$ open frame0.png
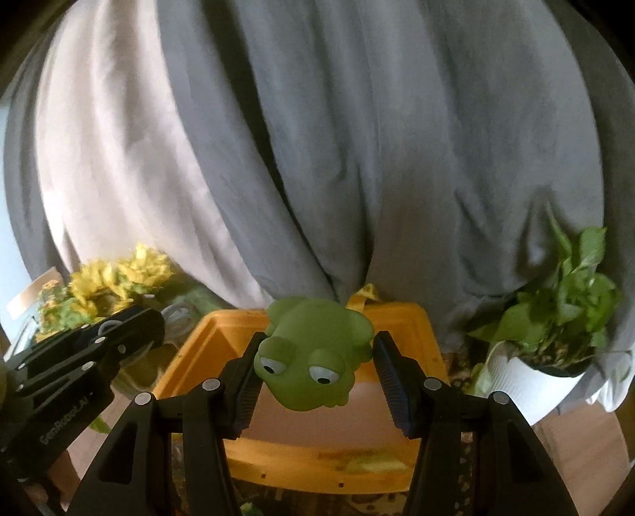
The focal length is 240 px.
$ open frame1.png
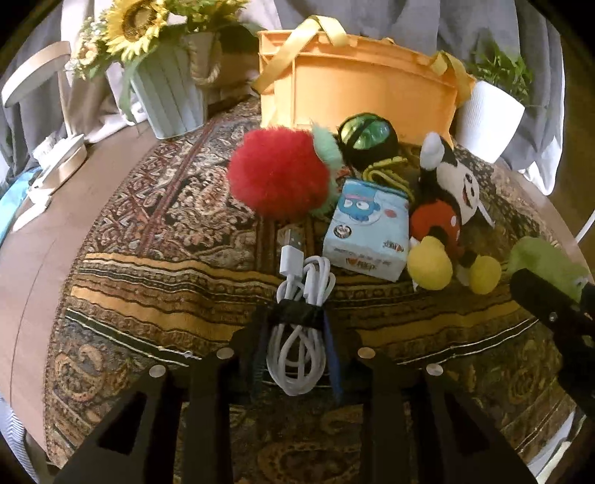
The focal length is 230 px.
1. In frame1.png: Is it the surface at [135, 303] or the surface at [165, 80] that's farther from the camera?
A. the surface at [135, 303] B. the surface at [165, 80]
B
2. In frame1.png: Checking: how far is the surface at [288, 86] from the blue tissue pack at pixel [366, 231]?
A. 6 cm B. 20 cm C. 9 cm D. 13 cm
B
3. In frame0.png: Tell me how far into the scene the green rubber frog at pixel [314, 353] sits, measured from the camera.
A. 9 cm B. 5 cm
A
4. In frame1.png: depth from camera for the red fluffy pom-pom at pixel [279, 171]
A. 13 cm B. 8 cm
A
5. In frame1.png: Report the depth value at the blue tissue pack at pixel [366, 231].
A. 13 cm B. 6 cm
A
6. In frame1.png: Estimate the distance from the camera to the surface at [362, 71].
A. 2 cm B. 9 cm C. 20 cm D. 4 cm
C
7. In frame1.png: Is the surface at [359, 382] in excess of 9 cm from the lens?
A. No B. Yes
A
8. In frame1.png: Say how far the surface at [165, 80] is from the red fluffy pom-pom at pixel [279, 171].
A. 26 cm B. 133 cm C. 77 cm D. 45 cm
A
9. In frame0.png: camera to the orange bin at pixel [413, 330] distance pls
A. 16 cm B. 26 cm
B
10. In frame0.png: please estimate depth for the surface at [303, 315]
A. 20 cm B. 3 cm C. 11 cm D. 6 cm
C
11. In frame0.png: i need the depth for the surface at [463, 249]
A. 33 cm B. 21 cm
A
